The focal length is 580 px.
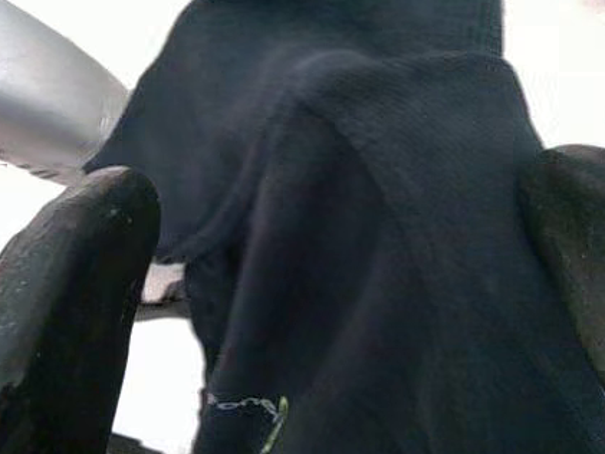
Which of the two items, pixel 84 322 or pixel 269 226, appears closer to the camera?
pixel 84 322

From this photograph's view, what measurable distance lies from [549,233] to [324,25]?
65mm

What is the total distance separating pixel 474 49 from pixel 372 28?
2.2 centimetres

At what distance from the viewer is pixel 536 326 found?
9.2 centimetres

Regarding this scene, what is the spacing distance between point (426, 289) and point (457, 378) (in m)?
0.01

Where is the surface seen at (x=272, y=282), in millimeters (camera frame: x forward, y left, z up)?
(126, 7, -12)

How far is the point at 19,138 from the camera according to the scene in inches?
13.27

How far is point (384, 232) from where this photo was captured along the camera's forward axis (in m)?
0.10

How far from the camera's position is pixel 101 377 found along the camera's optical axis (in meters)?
0.07

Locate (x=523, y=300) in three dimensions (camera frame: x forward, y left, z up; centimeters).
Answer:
(9.4, -3.5, -1.2)

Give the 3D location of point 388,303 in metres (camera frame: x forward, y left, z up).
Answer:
(0.106, -0.016, -0.014)

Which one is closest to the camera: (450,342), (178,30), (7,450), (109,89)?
(7,450)

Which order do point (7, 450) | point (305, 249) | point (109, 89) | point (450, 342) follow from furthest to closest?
point (109, 89)
point (305, 249)
point (450, 342)
point (7, 450)

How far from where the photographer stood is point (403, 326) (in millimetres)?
103

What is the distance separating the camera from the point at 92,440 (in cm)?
7.0

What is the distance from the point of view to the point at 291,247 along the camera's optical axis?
11.9cm

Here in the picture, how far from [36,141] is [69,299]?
1.031 feet

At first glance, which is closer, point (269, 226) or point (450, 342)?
point (450, 342)

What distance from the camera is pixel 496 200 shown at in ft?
0.33

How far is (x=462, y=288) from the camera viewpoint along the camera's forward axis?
0.10 meters

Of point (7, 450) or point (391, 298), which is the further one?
point (391, 298)
